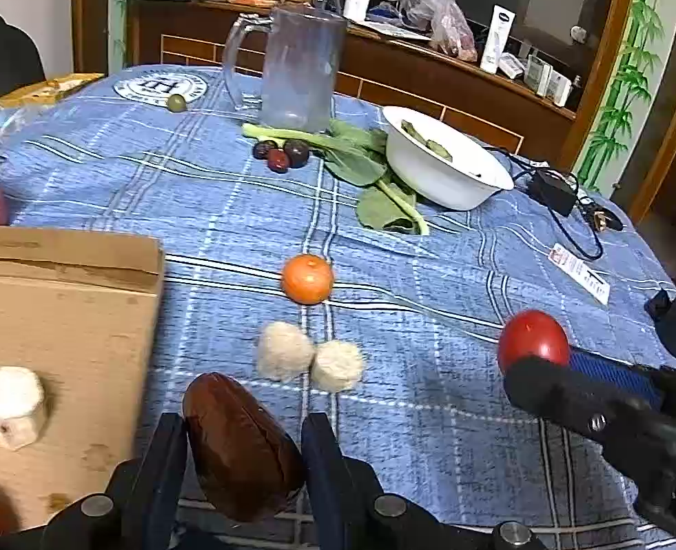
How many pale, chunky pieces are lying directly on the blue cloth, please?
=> Two pieces
Could you work out the distance between the dark brown date at <242, 449> and the spot at <23, 191>?
=> 31.7 cm
the dark brown date at <242, 449> further from lens than the spot at <23, 191>
=> No
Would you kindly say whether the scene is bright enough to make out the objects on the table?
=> Yes, the scene is bright enough for the objects on the table to be made out clearly.
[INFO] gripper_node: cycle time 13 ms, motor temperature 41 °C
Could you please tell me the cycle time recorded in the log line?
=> 13 ms
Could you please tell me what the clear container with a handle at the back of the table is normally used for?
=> It is normally used for holding or serving drinks.
